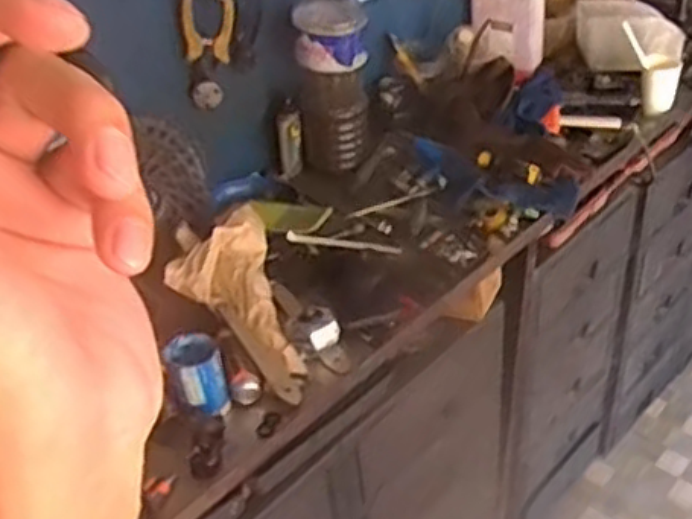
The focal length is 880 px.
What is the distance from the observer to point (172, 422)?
997 mm

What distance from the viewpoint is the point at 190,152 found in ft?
4.178

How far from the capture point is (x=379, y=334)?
1.096 m

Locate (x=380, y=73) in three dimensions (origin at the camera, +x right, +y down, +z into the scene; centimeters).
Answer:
(6.7, -31.6, 154.9)

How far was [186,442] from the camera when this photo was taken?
3.256ft

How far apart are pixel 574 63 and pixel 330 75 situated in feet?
2.110

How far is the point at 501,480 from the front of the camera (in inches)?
65.53

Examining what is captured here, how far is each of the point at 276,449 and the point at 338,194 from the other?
1.746 feet

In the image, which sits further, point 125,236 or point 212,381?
point 212,381

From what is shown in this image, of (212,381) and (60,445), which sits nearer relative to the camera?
(60,445)

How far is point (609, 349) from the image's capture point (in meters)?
1.817

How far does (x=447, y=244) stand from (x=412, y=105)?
374 millimetres

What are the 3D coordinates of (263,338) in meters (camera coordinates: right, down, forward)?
(-0.096, 0.099, 1.106)

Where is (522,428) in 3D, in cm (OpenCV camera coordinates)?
(34.2, 32.8, 164.9)

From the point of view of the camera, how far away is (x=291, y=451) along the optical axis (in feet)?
3.516

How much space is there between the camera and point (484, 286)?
49.90 inches

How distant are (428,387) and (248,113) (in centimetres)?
49.6

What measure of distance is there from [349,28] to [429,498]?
2.451 ft

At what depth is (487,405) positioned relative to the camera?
4.786 feet

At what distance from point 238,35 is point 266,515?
2.213 feet
